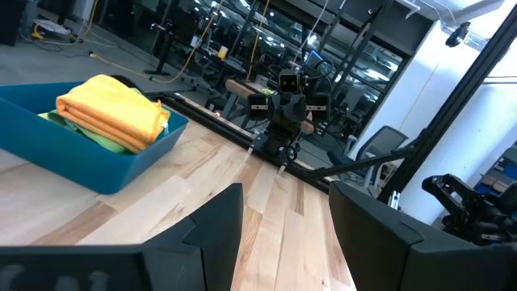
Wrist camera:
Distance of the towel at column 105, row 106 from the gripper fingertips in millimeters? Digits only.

347

